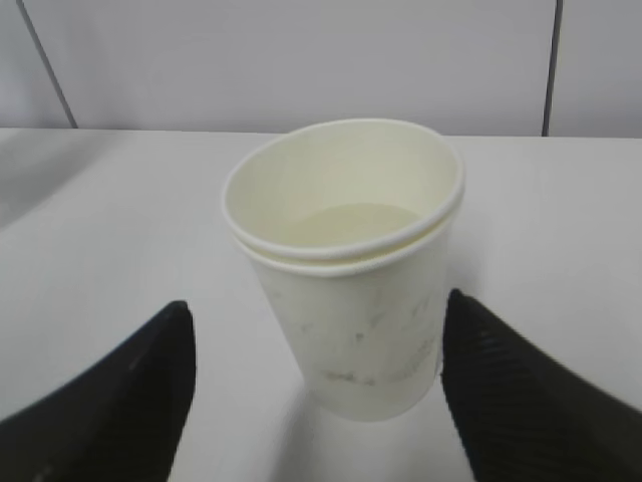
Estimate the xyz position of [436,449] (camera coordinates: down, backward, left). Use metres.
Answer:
(0.076, -0.166, -0.038)

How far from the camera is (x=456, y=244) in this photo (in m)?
0.248

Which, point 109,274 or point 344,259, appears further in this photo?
point 109,274

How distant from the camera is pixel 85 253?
29.5cm

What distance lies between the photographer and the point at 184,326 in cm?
11.3

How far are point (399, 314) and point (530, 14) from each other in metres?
0.230

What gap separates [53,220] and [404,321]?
0.919 feet

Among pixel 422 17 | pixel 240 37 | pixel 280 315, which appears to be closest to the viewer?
pixel 280 315

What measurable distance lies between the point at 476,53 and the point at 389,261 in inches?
9.22

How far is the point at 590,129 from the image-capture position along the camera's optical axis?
1.045ft

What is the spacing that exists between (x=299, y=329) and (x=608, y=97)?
0.861 feet

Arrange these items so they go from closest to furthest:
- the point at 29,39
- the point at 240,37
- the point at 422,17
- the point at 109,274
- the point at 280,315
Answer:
the point at 280,315, the point at 109,274, the point at 422,17, the point at 240,37, the point at 29,39

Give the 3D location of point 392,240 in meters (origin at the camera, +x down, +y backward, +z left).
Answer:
(0.004, -0.124, -0.017)

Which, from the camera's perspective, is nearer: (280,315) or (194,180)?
(280,315)

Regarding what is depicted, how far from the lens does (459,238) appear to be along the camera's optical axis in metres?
0.252

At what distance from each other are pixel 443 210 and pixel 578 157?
0.677 ft

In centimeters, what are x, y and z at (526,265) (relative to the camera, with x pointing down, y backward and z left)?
(2.0, -22.9, -9.4)

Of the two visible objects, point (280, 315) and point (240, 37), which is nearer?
point (280, 315)

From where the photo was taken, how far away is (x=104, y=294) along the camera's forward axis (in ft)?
0.855

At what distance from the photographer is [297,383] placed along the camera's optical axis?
0.196m

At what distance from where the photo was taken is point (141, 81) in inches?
16.41

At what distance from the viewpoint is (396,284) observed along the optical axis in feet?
0.440

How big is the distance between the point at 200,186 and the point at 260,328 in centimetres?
14.9
